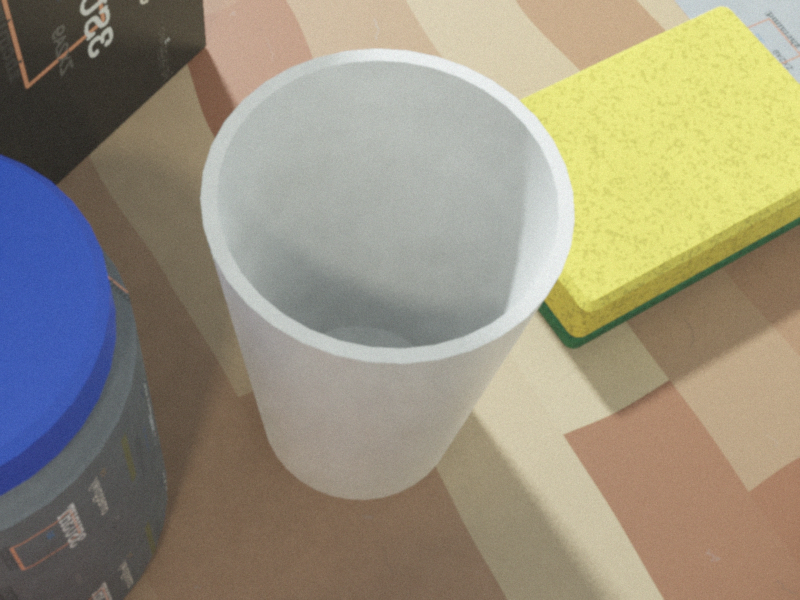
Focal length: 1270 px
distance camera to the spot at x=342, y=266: 32 cm
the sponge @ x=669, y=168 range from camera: 35 cm
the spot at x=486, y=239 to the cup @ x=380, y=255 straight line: 4 cm
